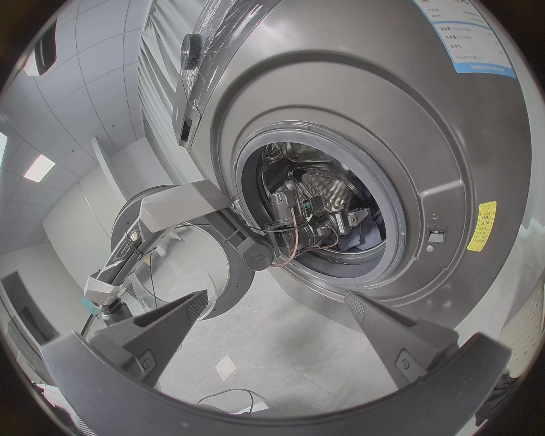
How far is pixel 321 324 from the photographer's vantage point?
47.4 centimetres

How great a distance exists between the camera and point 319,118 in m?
0.12

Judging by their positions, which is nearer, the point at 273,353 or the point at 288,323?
the point at 273,353

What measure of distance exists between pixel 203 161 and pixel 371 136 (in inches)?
14.40

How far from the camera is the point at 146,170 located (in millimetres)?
2877

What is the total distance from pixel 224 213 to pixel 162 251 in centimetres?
25.7

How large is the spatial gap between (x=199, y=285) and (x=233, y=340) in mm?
418

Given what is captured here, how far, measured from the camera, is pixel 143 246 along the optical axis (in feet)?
0.69

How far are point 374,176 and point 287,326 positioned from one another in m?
0.64

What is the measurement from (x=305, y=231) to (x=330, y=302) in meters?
0.24

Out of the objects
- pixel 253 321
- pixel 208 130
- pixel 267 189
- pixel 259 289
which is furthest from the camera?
pixel 259 289

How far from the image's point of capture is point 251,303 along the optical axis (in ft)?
2.38

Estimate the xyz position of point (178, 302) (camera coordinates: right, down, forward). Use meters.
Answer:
(-0.054, 0.049, 0.068)

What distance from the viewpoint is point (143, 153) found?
9.156 ft

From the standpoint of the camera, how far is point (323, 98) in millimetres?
106

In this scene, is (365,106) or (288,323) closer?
(365,106)

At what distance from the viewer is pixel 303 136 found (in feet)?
0.46

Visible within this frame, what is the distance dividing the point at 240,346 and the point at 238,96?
0.83 metres

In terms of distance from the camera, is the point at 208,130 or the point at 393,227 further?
the point at 208,130

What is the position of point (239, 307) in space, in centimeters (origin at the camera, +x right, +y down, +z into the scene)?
(-18.5, 50.2, 73.8)

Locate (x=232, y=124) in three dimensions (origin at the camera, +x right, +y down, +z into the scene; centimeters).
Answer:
(-6.3, -14.6, 20.2)

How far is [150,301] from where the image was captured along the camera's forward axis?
35.4 centimetres

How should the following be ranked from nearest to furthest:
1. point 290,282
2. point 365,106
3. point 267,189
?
point 365,106
point 267,189
point 290,282
